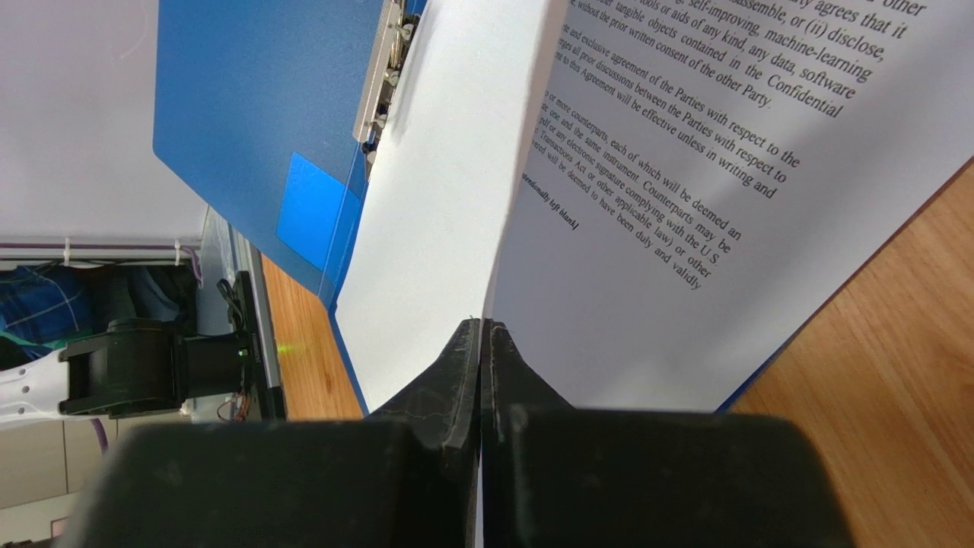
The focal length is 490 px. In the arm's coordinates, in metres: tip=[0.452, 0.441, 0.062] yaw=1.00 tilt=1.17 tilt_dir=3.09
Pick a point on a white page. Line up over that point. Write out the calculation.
White page: pixel (637, 341)
Where the gripper would land: (564, 323)
Gap right in the picture ≈ 0.029 m
Gap up in the picture ≈ -0.005 m
Picture right, in the arm's axes = (cos(yaw), sin(yaw)) = (cos(1.00), sin(1.00)) = (0.540, 0.841)
Picture up, in the arm's axes = (-sin(yaw), cos(yaw)) = (-0.841, 0.540)
Move = gap right × picture right + gap up × picture up = 0.029 × (0.540, 0.841) + (-0.005) × (-0.841, 0.540) = (0.020, 0.022) m
Goal = tip + move = (0.452, 0.441) + (0.020, 0.022) = (0.472, 0.463) m
Length of the move = √(0.020² + 0.022²) = 0.030 m
Already lined up (within 0.02 m)? 0.030 ≥ 0.02, so no
